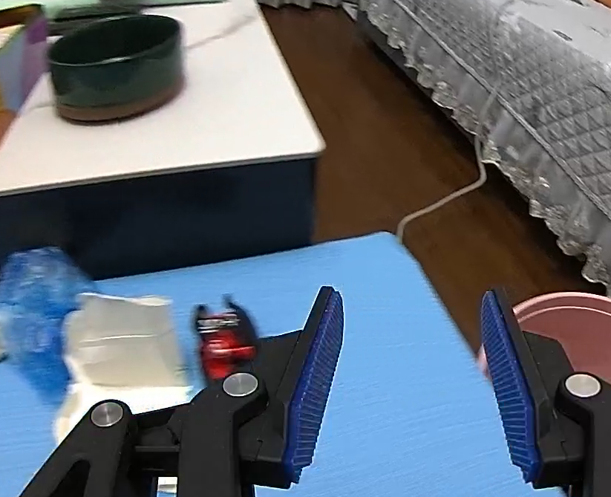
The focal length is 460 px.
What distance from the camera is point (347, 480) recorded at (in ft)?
0.880

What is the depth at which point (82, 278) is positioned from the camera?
324 millimetres

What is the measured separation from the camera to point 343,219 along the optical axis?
932mm

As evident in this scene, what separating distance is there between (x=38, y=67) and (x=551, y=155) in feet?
2.738

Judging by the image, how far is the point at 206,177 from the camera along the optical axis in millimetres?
344

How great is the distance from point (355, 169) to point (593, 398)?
1.021 m

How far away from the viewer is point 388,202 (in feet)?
3.197

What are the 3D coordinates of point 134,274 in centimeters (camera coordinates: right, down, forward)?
(-15.4, 2.6, 38.8)

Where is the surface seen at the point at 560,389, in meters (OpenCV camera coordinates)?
(0.044, 0.027, 0.070)

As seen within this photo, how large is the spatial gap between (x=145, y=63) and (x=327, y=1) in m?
1.962

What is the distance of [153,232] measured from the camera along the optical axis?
1.198 ft

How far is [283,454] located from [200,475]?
0.57 inches

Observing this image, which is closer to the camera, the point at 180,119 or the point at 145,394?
the point at 145,394

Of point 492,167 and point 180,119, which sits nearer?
point 180,119

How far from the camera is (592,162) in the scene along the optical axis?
64.8cm

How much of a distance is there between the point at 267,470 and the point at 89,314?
0.796 feet

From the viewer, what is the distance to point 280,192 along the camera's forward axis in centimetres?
37.2

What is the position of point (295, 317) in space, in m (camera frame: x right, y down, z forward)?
(-0.009, 0.054, 0.361)

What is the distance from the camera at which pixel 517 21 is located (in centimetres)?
75.8

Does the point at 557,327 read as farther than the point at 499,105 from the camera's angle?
No

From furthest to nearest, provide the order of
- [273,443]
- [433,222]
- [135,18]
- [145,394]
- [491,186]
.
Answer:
1. [491,186]
2. [433,222]
3. [135,18]
4. [145,394]
5. [273,443]

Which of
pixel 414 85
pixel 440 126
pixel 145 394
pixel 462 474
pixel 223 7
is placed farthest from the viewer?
pixel 414 85

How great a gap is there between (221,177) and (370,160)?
2.607 feet
